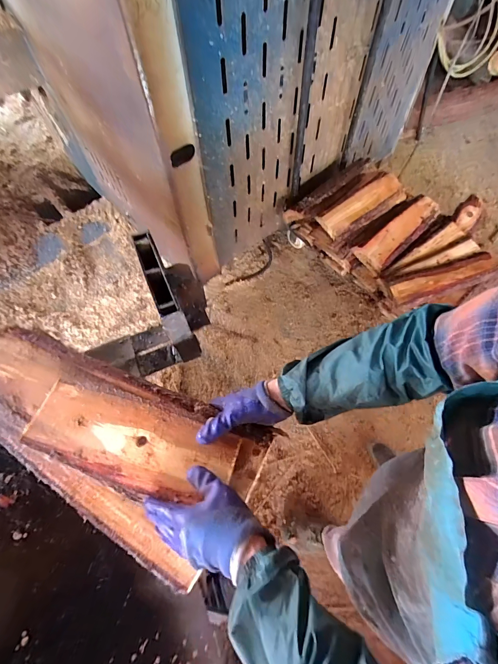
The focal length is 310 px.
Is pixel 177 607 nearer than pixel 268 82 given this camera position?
Yes

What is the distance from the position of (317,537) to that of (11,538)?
0.888 metres

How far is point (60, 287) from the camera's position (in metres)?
1.644

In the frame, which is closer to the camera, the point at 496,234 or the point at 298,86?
the point at 298,86

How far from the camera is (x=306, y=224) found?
1.401 meters

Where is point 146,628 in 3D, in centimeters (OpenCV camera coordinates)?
(-14.4, 41.9, 47.2)

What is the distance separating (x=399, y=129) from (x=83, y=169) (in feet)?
6.579

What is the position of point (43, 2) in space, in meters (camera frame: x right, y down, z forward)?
(-0.633, -1.024, 0.962)

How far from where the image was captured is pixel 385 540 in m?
0.491

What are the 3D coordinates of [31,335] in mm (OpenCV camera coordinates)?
(-387, 5, 583)

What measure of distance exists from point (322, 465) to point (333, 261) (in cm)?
85.3

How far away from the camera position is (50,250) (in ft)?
5.817

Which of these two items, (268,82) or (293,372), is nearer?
(293,372)

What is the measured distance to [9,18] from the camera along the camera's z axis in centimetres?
122.7

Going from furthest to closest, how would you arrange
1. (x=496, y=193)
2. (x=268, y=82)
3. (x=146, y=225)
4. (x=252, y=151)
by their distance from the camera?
(x=496, y=193) → (x=146, y=225) → (x=252, y=151) → (x=268, y=82)

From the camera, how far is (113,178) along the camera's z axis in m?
1.541

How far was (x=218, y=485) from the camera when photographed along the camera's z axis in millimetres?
408

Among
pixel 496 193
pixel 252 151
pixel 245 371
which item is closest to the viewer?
pixel 252 151

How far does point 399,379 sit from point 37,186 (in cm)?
228.6

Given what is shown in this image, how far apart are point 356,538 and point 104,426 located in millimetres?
515

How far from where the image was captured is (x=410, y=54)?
1.367m

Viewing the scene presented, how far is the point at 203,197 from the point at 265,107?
1.213 feet

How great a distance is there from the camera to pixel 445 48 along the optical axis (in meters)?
1.545
